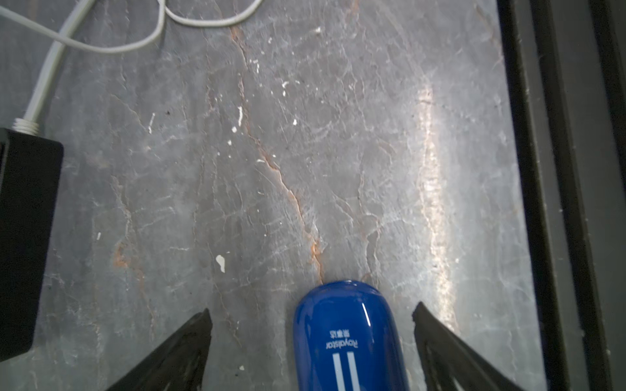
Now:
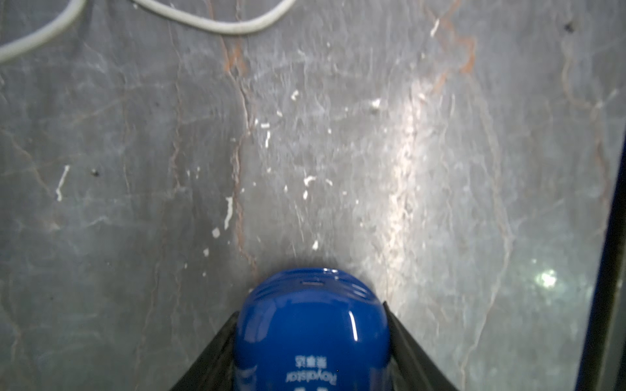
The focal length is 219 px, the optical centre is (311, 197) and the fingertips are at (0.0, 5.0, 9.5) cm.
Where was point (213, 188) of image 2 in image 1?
[230, 104]
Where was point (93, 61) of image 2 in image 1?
[165, 56]
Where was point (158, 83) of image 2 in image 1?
[197, 56]
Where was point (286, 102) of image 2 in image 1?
[265, 45]
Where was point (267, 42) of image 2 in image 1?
[252, 19]
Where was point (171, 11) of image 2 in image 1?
[201, 22]
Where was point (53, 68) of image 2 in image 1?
[147, 66]
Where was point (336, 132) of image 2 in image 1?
[296, 52]
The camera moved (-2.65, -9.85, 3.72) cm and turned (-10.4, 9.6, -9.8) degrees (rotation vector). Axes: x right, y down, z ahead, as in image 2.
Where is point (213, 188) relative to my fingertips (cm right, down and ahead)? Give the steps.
Same point in image 1: (230, 104)
Lens distortion: small
With the camera's turn undone = (230, 104) rotated by (10.4, -9.6, 9.8) degrees = (198, 23)
Parallax in y = 23 - 188 = -165 px
Pixels from centre = 23 - 197 = -174 px
Depth = (focal length * move down - pixels from centre * move ahead) / parallax = (219 * (-9.85) - (-174) * 3.72) / (-165) = (-2157.15 - (-647.28)) / (-165) = -1509.87 / (-165) = 9.2 cm
Right of the camera = (x - centre x) * depth / focal length = (213 - 311) * 9.2 / 219 = -4.1 cm
Down from the camera = (y - centre y) * depth / focal length = (188 - 197) * 9.2 / 219 = -0.4 cm
Offset = (right, down, depth) - fingertips = (-4.1, -0.4, 9.2) - (0.0, 5.0, 9.5) = (-4.1, -5.4, -0.3) cm
Would the fingertips close on that exact spot? no
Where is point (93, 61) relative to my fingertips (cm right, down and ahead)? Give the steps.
Same point in image 1: (165, 56)
Lens distortion: small, but non-square pixels can throw off triangulation
Depth ~ 9.3 cm
Right of the camera ~ -9.3 cm
Down from the camera ~ -5.4 cm
Offset = (right, down, depth) - fingertips = (-9.3, -5.4, 9.3) - (0.0, 5.0, 9.5) = (-9.3, -10.4, -0.2) cm
Would the fingertips close on that exact spot? no
